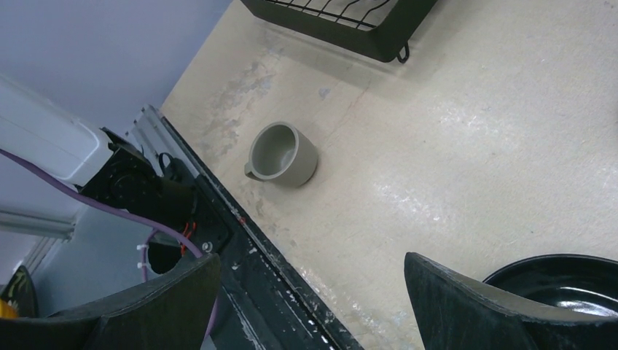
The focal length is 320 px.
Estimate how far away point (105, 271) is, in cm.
53.0
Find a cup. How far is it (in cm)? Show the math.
Position in the image: (284, 142)
Endpoints: (252, 144), (316, 167)
Size in the image = sqrt((316 - 252)^2 + (167 - 144)^2) = 68 px
True size: about 7.7 cm
Depth = focal length * true size / size in the image = 320 * 7.7 / 68 = 36.2 cm
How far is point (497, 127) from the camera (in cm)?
27.6
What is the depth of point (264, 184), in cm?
40.3
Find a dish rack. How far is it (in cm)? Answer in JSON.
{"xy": [376, 39], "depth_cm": 30.3}
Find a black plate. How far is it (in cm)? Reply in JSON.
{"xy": [569, 281], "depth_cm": 21.3}
